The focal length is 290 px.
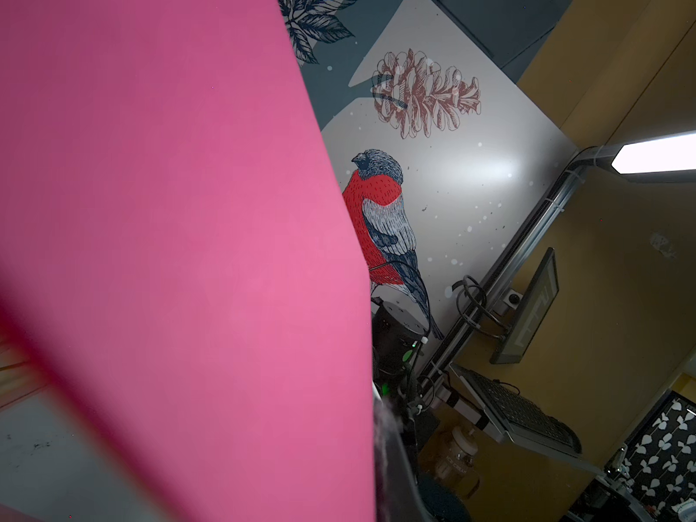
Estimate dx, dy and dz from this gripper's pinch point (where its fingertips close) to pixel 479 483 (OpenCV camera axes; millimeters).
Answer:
(354, 520, 690)

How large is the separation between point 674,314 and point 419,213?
80.7cm

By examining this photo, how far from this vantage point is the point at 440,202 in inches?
25.79

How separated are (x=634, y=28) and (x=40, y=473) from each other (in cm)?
137.4

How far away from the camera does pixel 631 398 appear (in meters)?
0.81

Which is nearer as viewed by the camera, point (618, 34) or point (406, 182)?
point (406, 182)

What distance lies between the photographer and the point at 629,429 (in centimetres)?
83.5

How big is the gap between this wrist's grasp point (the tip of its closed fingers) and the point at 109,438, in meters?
0.08

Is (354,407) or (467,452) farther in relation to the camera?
(467,452)

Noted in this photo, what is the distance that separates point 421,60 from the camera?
0.59m

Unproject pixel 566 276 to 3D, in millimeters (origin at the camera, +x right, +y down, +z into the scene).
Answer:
(580, 37, 732)

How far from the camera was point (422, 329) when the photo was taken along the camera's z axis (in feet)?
1.08

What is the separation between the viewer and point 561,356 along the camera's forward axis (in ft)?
2.54

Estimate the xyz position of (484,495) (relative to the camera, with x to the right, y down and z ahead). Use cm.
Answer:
(39.3, 62.7, 82.0)

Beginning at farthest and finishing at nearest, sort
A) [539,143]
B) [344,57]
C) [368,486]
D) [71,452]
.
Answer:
[539,143] → [344,57] → [71,452] → [368,486]

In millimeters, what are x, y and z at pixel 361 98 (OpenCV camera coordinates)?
(30, -319, 607)

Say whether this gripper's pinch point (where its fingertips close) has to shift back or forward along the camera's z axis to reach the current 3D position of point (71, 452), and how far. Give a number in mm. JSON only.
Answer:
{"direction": "forward", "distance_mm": 383}

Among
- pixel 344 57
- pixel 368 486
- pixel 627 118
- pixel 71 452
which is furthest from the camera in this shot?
pixel 627 118

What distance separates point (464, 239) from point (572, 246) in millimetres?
310

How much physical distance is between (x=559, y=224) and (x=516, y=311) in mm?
348

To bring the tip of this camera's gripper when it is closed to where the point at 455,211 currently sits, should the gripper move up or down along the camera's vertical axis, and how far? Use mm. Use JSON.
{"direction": "up", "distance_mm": 157}

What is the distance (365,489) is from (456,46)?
2.413 ft

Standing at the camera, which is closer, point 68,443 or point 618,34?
point 68,443

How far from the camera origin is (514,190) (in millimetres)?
651

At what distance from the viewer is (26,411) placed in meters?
0.49

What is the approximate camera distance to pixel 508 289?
674 millimetres

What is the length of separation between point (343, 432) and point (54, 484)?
1.979 feet
